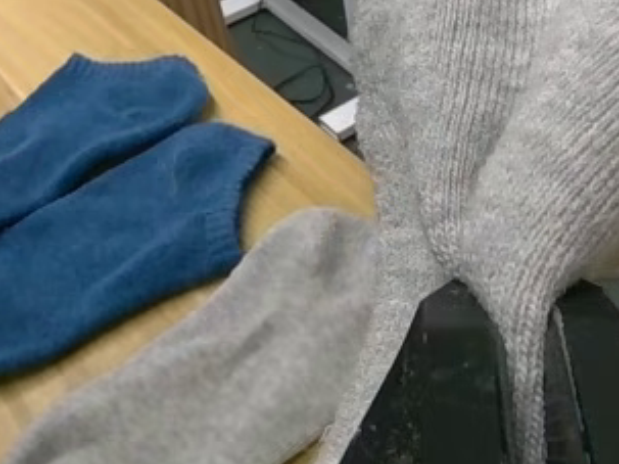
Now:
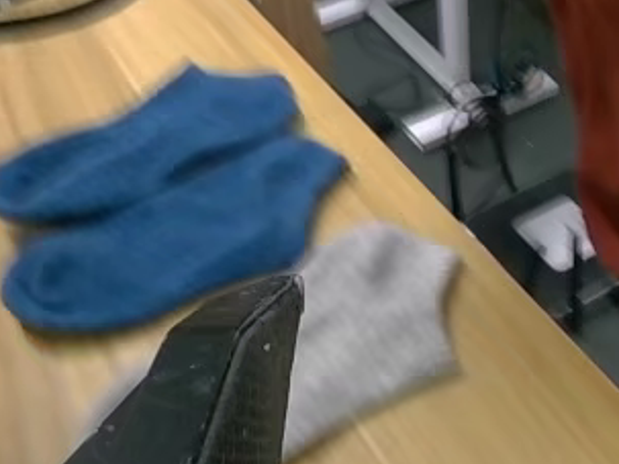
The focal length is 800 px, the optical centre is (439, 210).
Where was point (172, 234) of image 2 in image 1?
[75, 247]
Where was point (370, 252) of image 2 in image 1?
[313, 241]
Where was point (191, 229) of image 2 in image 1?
[97, 240]
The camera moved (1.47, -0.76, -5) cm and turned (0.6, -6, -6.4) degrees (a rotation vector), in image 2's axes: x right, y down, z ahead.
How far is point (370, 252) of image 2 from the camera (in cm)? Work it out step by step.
In image 1: (313, 241)
Lens distortion: small
Without the rotation = (313, 241) rotated by (-0.6, 6, 6.4) degrees = (394, 240)
Disparity in x = 394 - 370 = 24 px
Pixels from centre = 394 - 439 = -45 px
Depth = (focal length * move right - pixels from centre * move ahead) / disparity = (800 * 1.47 - (-45) * (-5)) / 24 = (1176 - 225) / 24 = 951 / 24 = 39.6 cm
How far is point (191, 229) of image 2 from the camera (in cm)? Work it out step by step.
In image 1: (97, 240)
Lens distortion: small
Without the rotation = (97, 240) rotated by (-0.6, 6, 6.4) degrees = (190, 215)
Disparity in y = 215 - 229 = -14 px
Pixels from centre = 215 - 210 = 5 px
Depth = (focal length * move down - pixels from centre * move ahead) / disparity = (800 * (-0.76) - 5 * (-5)) / (-14) = (-608 - (-25)) / (-14) = -583 / (-14) = 41.6 cm
